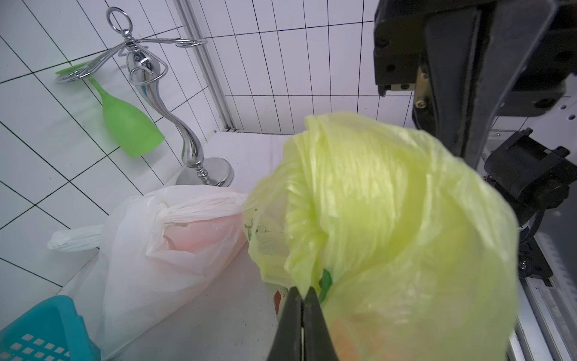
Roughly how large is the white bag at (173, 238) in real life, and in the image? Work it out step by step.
True size ≈ 31.6 cm
Endpoints: (91, 298), (239, 192)
Size in pixels = sqrt((239 - 91)^2 + (298 - 192)^2) = 182 px
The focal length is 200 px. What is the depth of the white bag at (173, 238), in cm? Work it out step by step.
Distance from the camera = focal length * true size / size in pixels = 200 * 31.6 / 182 = 34.7 cm
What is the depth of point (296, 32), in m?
0.524
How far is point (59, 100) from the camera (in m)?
0.371
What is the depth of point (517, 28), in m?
0.080
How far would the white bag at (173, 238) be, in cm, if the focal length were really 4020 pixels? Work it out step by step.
Distance from the camera = focal length * true size / size in pixels = 4020 * 31.6 / 182 = 698.0 cm
